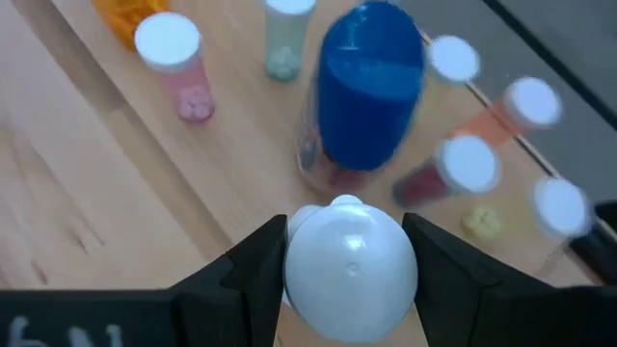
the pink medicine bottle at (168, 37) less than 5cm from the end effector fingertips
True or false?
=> False
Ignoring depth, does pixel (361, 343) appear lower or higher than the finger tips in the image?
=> Lower
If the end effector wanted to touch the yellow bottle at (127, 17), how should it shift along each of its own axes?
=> Left 11.5cm, up 7.8cm and forward 9.8cm
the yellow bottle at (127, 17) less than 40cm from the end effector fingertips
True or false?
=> True
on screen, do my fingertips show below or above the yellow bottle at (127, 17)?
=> Below
